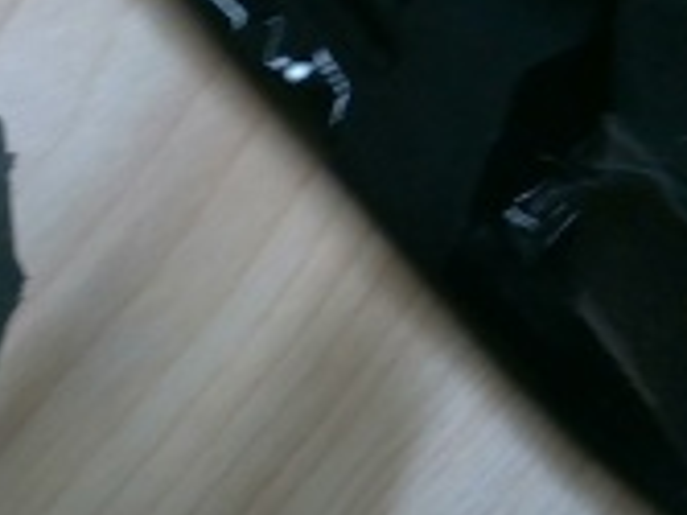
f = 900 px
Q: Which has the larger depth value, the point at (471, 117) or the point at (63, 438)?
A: the point at (471, 117)
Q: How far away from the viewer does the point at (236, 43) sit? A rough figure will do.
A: 133 mm
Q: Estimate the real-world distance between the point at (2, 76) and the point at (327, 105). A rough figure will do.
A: 48 mm
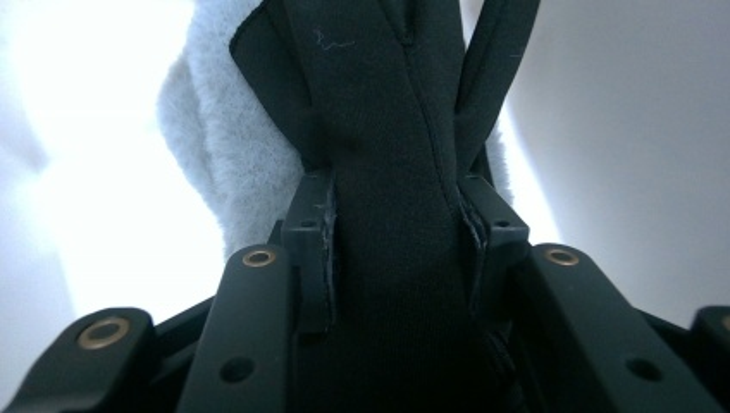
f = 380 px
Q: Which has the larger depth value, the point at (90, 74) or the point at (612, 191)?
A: the point at (612, 191)
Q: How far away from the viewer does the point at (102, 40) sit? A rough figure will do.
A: 162 mm
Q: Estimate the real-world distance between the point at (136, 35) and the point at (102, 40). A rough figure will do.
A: 14 mm
